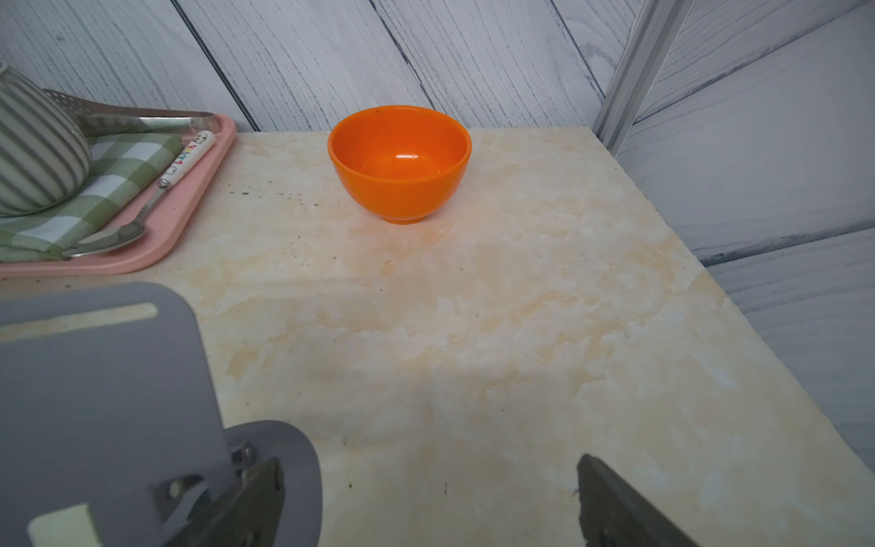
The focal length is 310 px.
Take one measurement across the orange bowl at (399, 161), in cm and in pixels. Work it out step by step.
True span ≈ 10.3 cm
Opposite edges: (331, 131), (458, 186)
Span in the image = √((458 - 331)² + (186 - 131)²) = 138 px
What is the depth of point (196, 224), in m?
0.247
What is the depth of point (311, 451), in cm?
15.8
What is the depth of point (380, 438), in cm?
16.5
